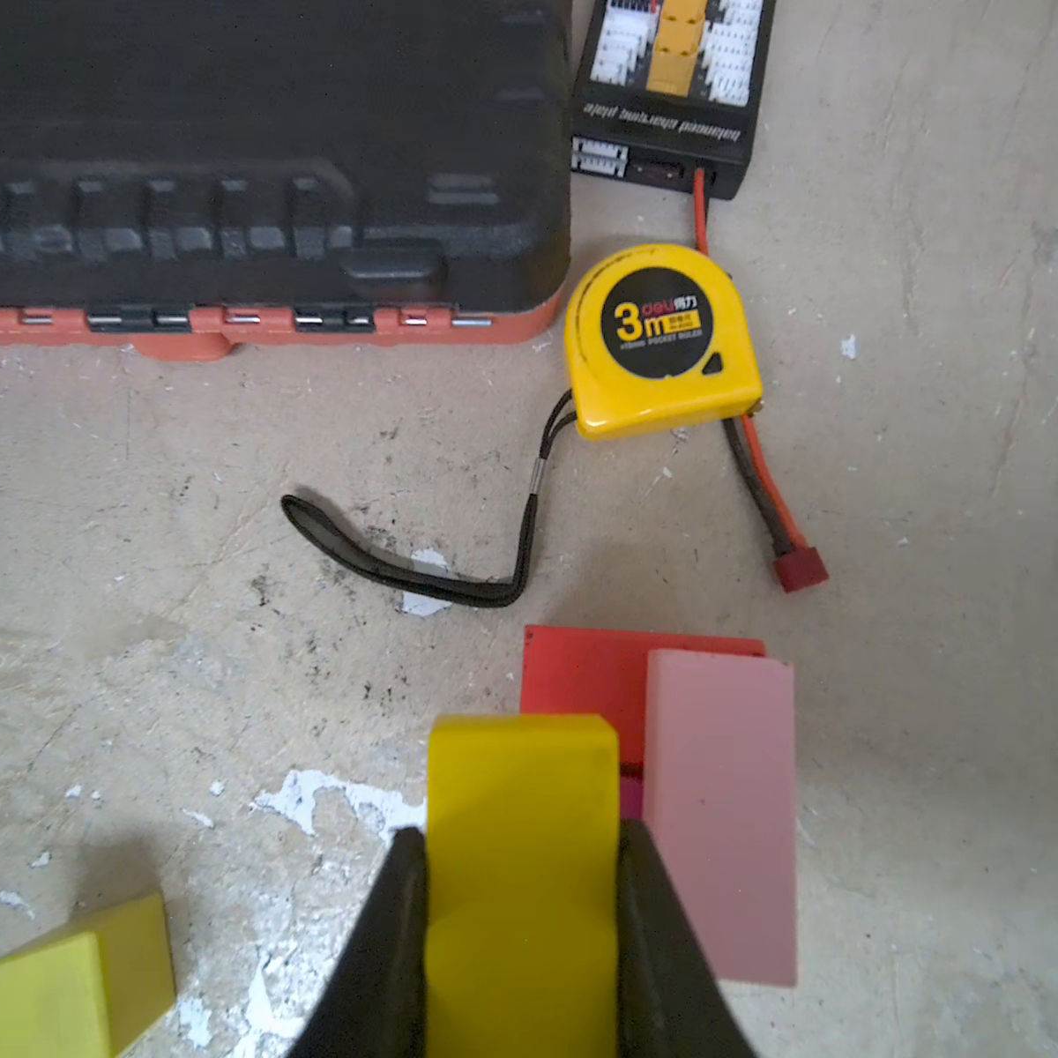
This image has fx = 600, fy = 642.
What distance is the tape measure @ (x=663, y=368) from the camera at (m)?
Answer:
~0.184 meters
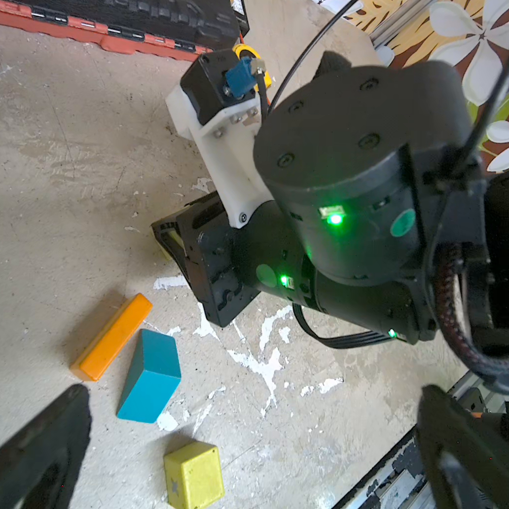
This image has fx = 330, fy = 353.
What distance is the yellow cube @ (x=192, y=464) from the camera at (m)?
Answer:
~0.226 meters
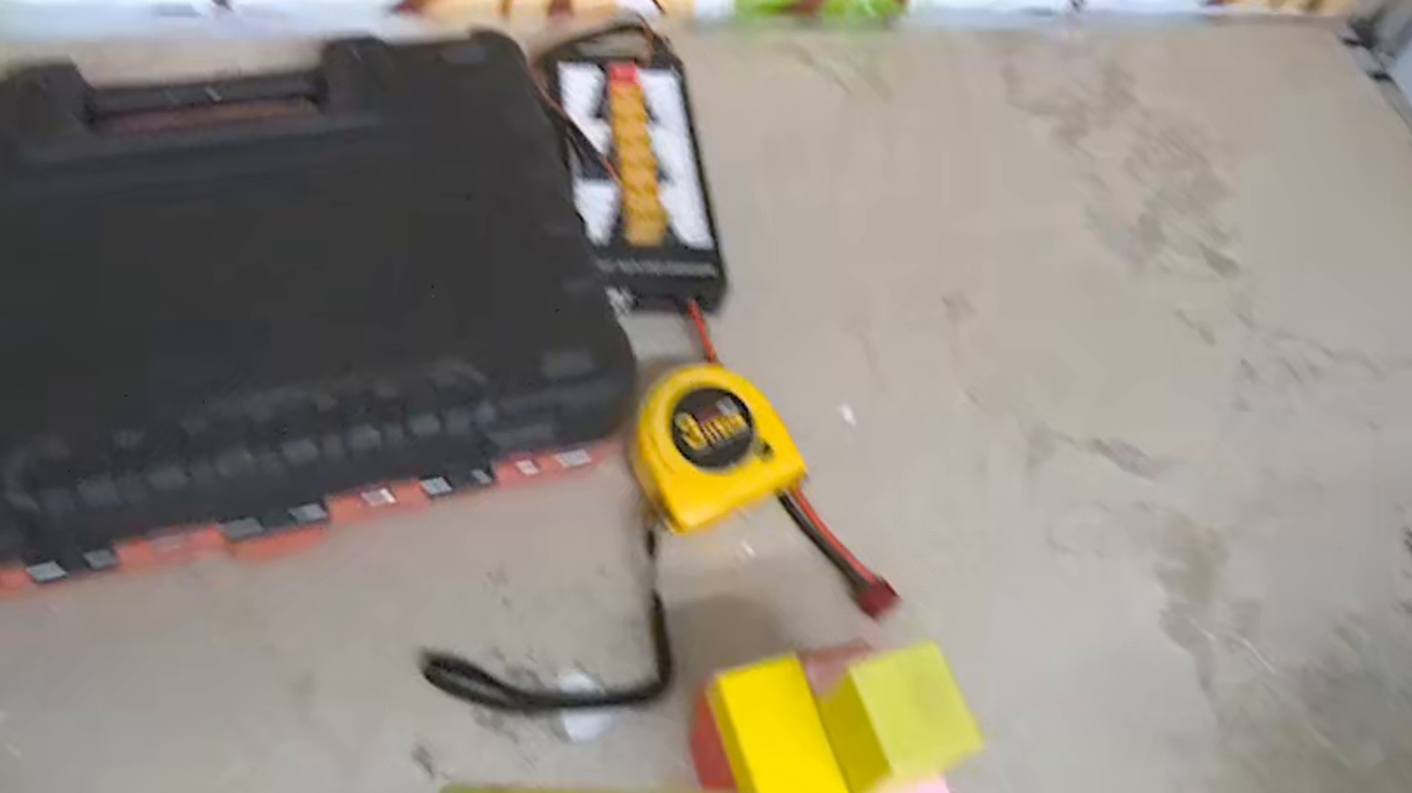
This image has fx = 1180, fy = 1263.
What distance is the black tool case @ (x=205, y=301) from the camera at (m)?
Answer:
~0.405 meters
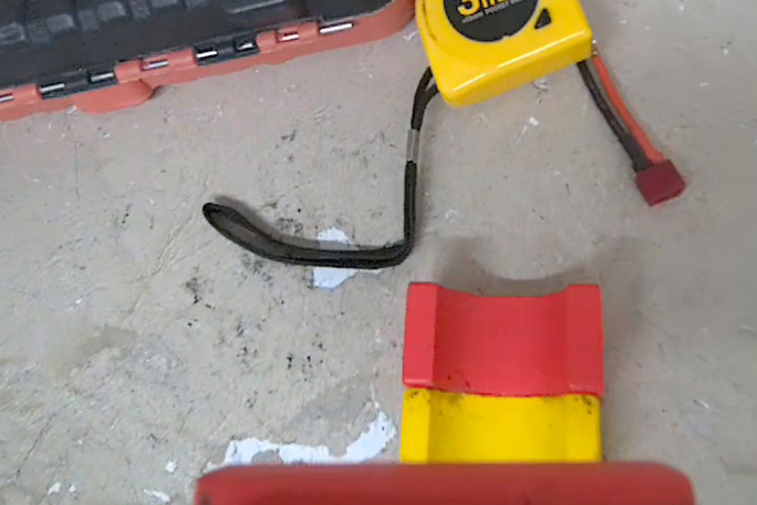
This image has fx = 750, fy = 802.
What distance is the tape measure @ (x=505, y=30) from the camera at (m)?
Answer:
~0.264 meters
